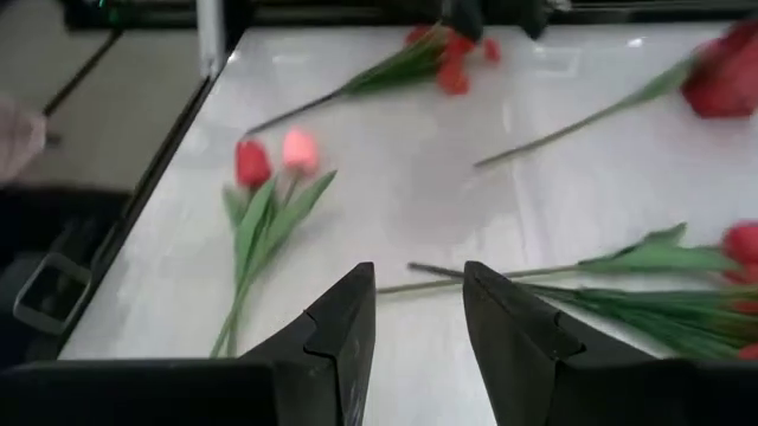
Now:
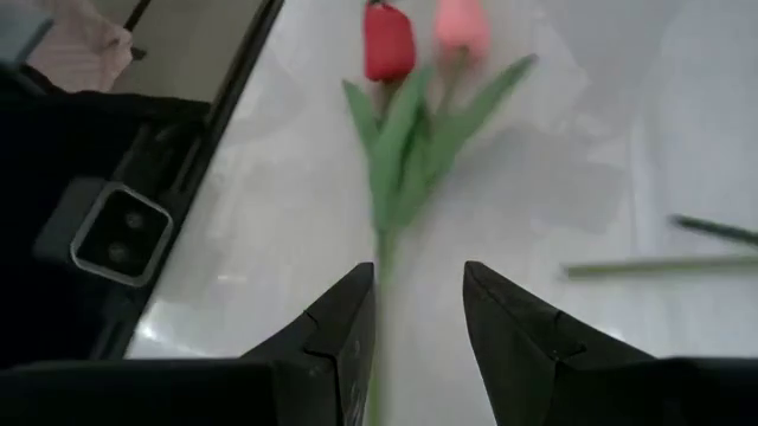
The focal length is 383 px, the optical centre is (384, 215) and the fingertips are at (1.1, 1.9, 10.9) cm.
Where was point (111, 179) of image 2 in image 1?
[50, 251]
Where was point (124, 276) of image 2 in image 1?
[52, 320]
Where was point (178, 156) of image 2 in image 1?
[99, 237]
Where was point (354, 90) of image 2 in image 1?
[230, 190]
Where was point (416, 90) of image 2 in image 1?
[269, 190]
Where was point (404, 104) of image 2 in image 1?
[258, 201]
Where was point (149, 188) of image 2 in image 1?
[78, 259]
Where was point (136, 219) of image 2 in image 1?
[65, 281]
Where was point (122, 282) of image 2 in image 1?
[45, 330]
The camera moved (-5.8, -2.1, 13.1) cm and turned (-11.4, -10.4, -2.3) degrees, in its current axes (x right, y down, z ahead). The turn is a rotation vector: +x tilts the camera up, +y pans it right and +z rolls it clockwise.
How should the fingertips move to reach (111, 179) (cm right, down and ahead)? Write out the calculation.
Match in image 1: (50, 251)
Lens distortion: too large to triangulate
Depth by eye: about 19.4 cm
Right of the camera: about -14.0 cm
Down from the camera: about -1.9 cm
Offset = (right, down, depth) - fingertips = (-14.0, -1.9, 19.4) - (1.1, 1.9, 10.9) = (-15.1, -3.8, 8.5) cm
Would closing now pinch that exact spot? no
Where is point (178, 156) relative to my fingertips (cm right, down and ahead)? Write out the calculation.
Match in image 1: (99, 237)
Lens distortion: small, but the point shifts too little to triangulate reliably
Depth by eye: about 24.5 cm
Right of the camera = (x - centre x) * depth / focal length = (178 - 384) * 24.5 / 383 = -13.2 cm
Down from the camera = (y - centre y) * depth / focal length = (156 - 215) * 24.5 / 383 = -3.8 cm
Offset = (right, down, depth) - fingertips = (-13.2, -3.8, 24.5) - (1.1, 1.9, 10.9) = (-14.3, -5.7, 13.6) cm
Would closing now pinch that exact spot? no
